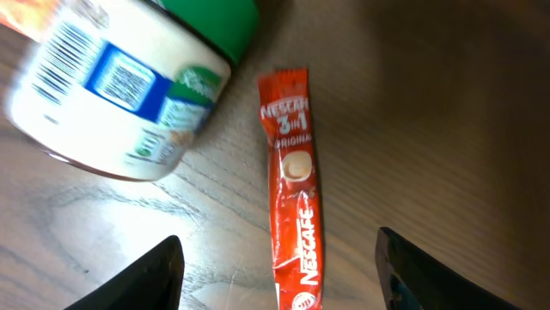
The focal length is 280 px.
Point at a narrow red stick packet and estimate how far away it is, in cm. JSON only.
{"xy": [285, 114], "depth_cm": 14.7}
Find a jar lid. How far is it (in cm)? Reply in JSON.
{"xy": [224, 20], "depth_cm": 10.0}
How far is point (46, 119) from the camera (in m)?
0.088
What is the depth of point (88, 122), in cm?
9.0
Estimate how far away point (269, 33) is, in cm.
15.1
